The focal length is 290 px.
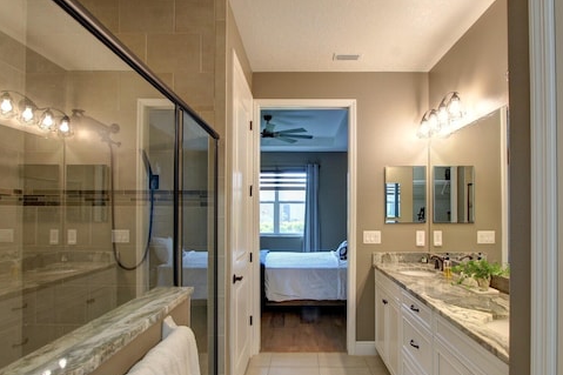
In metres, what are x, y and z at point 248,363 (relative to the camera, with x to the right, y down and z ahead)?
(-0.29, 1.60, 2.53)

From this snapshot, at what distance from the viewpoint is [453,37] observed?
232 centimetres

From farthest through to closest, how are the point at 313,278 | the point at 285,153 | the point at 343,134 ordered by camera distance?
1. the point at 285,153
2. the point at 343,134
3. the point at 313,278

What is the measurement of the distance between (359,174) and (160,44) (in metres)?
1.92

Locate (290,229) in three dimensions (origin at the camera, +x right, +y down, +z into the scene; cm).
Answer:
(25, 103, 688)

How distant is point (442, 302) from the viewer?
4.89ft

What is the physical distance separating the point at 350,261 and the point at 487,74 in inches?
72.0

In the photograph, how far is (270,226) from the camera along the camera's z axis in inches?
273

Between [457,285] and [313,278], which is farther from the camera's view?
[313,278]

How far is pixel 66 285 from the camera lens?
1.75 metres

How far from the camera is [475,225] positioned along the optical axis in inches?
82.8

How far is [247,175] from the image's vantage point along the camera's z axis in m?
2.63

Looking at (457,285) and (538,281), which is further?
(457,285)

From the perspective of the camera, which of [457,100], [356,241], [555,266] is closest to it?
[555,266]

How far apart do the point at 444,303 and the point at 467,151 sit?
4.40 ft

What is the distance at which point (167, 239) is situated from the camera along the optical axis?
1694 mm

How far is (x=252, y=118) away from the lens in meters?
2.85

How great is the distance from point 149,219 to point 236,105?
3.31ft

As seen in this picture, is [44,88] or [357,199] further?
[357,199]

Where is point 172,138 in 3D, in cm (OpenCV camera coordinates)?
(-61, -27, 171)

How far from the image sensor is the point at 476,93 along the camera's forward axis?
6.94 feet

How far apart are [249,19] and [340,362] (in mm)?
2937

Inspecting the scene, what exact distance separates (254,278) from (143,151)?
1.49m
